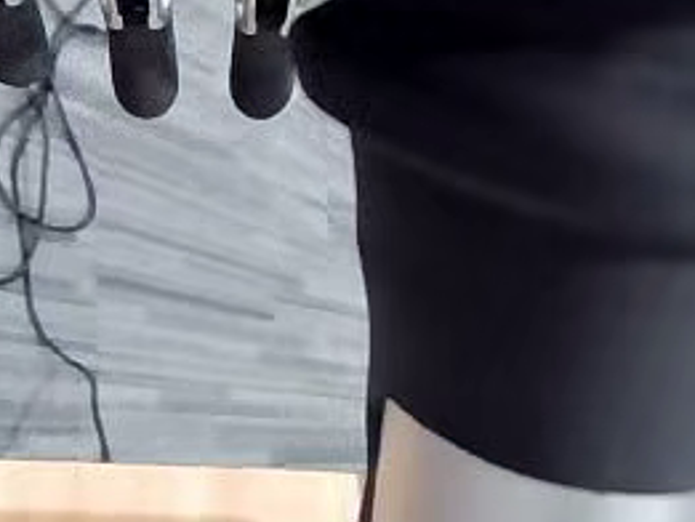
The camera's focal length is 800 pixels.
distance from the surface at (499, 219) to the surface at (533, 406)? About 1.8 centimeters
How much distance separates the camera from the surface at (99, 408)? About 92.6 centimeters
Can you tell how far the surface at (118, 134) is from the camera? About 101.6 centimeters
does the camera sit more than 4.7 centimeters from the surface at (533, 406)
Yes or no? Yes
